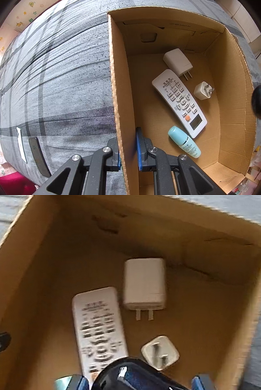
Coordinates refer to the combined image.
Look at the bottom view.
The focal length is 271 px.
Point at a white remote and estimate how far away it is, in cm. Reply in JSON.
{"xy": [98, 332], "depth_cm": 26.6}
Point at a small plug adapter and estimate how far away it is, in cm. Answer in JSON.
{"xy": [160, 353], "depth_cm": 24.9}
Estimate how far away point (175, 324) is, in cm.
28.2
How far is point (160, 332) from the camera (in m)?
0.28
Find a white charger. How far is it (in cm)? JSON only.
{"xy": [144, 284], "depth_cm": 27.3}
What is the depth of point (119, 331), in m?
0.27
